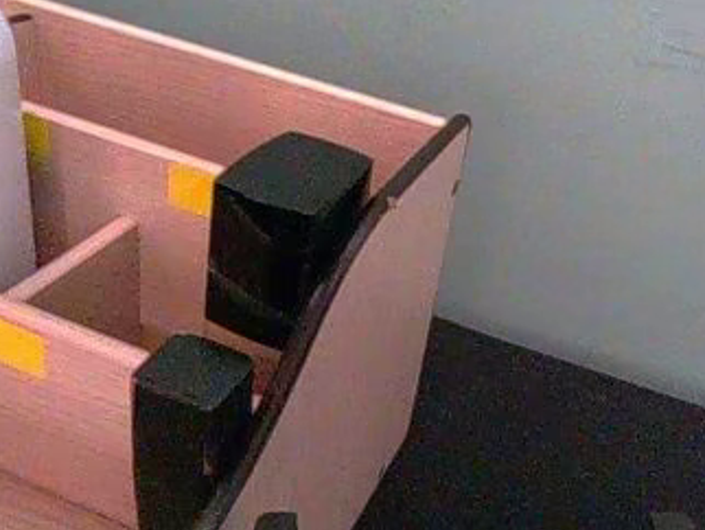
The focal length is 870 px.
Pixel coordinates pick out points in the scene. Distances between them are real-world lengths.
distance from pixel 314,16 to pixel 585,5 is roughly 11.9 cm
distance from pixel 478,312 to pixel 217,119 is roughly 17.7 cm
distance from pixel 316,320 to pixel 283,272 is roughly 1.5 cm
